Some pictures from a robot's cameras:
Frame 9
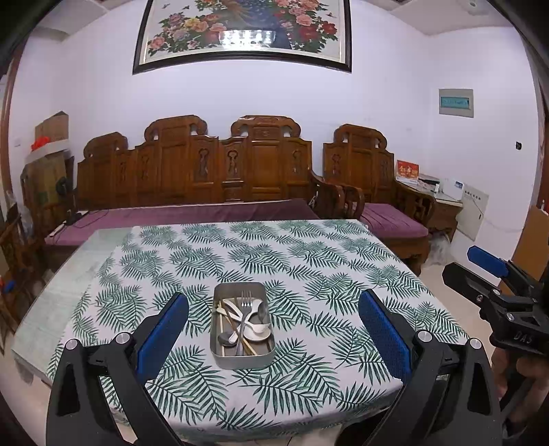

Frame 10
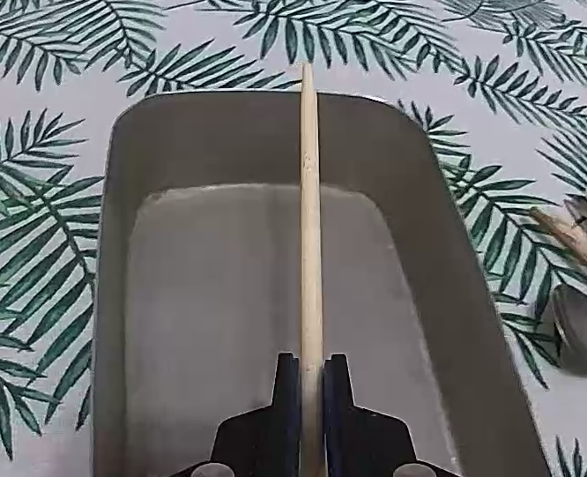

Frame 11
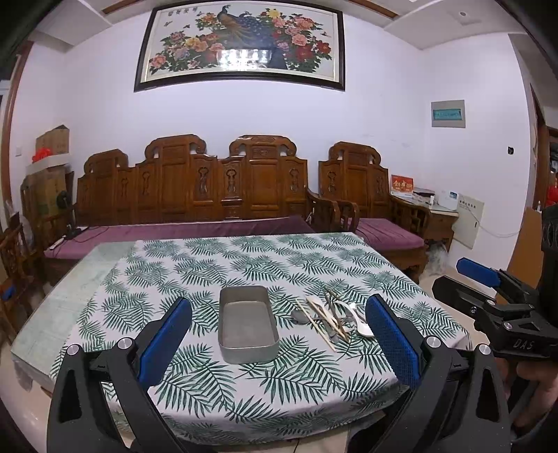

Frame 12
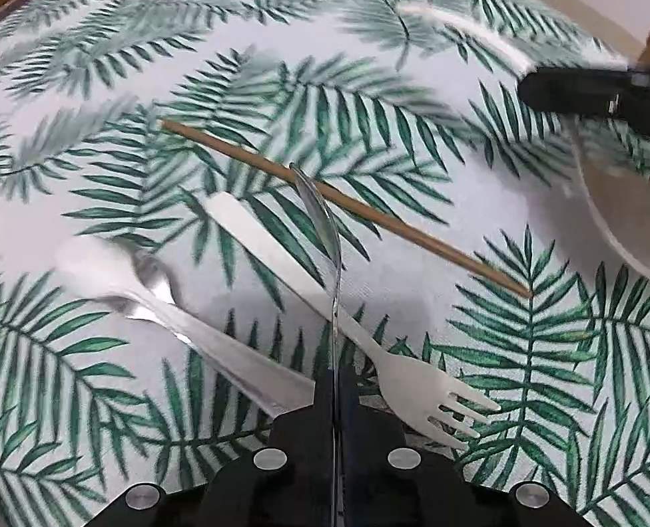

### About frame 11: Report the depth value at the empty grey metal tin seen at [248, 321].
49.7 centimetres

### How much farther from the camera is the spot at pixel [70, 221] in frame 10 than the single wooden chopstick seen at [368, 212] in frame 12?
4.7 centimetres

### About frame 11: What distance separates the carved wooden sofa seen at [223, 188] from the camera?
155.6 centimetres

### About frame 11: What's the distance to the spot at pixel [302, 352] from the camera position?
41.1 centimetres

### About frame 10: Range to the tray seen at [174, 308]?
20.5 centimetres

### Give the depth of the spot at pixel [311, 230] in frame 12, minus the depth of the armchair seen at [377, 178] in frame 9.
-145.9 centimetres

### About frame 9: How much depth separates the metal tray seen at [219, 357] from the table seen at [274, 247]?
44.5 centimetres

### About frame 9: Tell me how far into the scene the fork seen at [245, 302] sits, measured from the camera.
50.3 centimetres

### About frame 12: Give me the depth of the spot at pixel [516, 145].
20.2 centimetres

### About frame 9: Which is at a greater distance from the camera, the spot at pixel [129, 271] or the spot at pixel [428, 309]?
the spot at pixel [129, 271]

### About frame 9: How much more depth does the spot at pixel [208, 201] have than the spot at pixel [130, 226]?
40.0 centimetres

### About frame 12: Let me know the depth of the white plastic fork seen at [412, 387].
14.5 centimetres

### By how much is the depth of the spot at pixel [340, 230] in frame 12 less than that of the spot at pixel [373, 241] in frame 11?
105.1 centimetres

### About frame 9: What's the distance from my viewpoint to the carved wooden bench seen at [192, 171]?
143.8 centimetres

